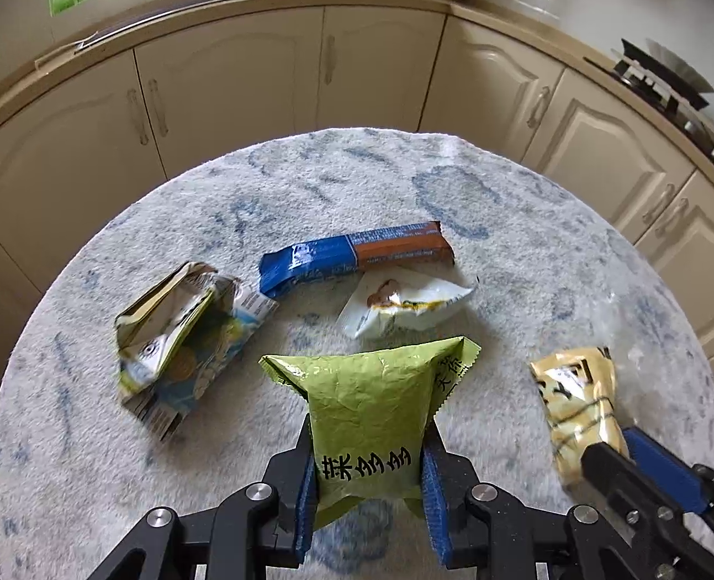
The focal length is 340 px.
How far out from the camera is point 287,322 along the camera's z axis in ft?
0.550

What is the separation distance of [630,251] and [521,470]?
0.244 m

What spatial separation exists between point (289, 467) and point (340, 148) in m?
0.241

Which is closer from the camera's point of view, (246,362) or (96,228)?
(246,362)

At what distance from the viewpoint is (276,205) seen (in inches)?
8.50

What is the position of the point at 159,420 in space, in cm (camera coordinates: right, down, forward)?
(-8.5, 5.2, 12.0)

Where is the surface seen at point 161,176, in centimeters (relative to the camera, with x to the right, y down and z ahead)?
(-45.4, -28.1, 67.8)

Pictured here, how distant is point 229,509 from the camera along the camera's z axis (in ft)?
0.213

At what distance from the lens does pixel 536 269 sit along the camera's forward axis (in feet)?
0.682

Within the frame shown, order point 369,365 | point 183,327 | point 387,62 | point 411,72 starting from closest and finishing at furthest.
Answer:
point 369,365 < point 183,327 < point 387,62 < point 411,72

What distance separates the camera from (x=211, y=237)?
19.6cm

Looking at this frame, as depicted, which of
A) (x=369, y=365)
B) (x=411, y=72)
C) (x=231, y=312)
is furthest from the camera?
(x=411, y=72)

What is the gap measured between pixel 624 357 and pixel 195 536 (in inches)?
9.83

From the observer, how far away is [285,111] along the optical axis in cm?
78.0

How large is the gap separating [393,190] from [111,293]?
19.8 cm

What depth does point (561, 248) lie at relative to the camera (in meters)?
0.224

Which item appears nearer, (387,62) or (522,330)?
(522,330)

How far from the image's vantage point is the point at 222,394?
143mm

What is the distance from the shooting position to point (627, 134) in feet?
1.898

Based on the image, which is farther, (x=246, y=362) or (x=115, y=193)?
(x=115, y=193)

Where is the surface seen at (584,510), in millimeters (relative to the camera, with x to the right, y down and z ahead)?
(56, 52, 57)

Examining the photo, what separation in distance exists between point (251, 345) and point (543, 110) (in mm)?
969

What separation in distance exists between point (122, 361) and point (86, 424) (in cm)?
4.5
